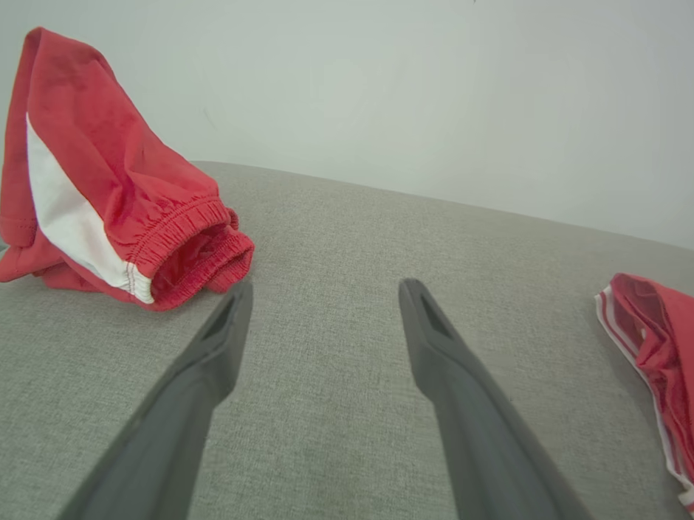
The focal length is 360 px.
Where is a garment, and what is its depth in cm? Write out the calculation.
Location: (119, 227)
Opposite edges: (5, 151), (218, 191)
Apparent size = sqrt((218 - 5)**2 + (191 - 151)**2) = 217 px
Actual size ~ 13.7 cm
Distance from the camera = focal length * actual size / apparent size = 360 * 13.7 / 217 = 22.7 cm
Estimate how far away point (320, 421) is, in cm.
19.5
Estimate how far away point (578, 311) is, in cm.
28.3
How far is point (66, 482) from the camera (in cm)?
16.3
